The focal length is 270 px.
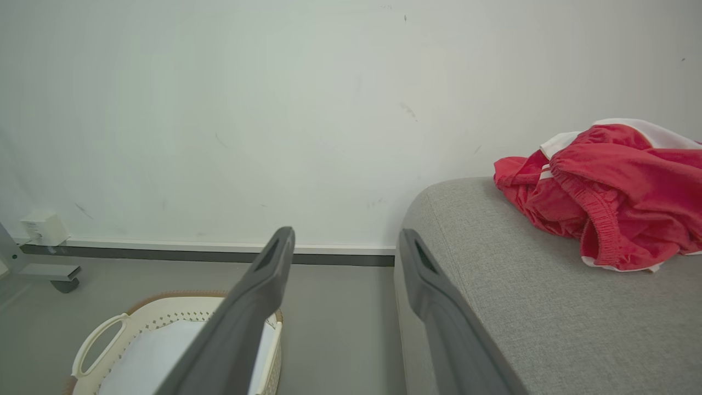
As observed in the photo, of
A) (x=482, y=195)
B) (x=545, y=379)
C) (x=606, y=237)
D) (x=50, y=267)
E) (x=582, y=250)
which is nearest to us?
(x=545, y=379)

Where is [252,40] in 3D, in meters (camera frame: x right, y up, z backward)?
(-0.186, 0.339, -0.500)

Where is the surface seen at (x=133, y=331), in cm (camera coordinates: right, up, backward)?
(-39.4, -20.6, -47.2)

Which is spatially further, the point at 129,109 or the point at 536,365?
the point at 129,109

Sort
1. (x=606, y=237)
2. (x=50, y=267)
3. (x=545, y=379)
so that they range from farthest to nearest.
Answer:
(x=50, y=267) → (x=606, y=237) → (x=545, y=379)

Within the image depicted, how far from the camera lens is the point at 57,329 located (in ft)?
1.966

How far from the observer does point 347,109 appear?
557 mm

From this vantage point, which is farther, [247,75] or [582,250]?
[247,75]

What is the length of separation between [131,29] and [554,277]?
797mm

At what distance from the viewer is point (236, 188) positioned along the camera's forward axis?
2.198 feet

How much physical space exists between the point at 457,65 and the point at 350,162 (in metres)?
0.285

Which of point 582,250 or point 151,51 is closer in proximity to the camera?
point 582,250

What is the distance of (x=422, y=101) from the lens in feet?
1.767

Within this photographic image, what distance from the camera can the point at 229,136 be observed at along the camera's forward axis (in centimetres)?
60.1

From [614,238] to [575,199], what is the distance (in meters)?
0.046

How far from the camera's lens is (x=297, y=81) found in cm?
53.3

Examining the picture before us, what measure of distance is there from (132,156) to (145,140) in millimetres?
65

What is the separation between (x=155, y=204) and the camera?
710 millimetres

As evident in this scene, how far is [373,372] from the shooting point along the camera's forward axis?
518 millimetres

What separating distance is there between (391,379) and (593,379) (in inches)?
15.32

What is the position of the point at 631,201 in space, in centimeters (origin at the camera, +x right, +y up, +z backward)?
(25.3, 1.6, -22.6)

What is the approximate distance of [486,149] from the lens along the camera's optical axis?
581 millimetres

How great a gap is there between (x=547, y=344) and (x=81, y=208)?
3.506 feet
